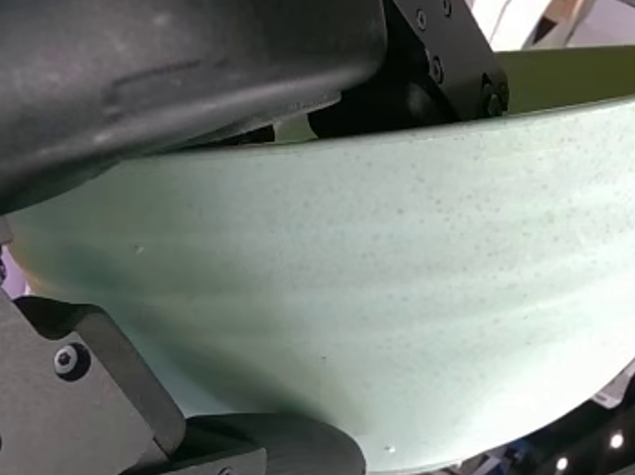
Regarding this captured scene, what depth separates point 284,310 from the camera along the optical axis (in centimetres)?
10.8

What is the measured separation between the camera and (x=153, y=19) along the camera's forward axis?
0.058 meters

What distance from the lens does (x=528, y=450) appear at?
6.136 meters

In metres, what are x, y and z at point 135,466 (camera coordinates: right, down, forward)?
(-0.020, 0.025, 0.079)

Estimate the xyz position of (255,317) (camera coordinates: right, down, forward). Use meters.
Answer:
(-0.009, 0.012, 0.109)

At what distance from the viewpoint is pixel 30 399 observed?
2.98 inches

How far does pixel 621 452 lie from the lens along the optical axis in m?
5.688

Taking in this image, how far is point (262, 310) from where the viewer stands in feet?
0.355

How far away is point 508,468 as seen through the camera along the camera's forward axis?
246.47 inches

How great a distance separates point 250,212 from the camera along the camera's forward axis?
0.325 ft

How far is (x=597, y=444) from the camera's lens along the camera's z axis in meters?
5.928
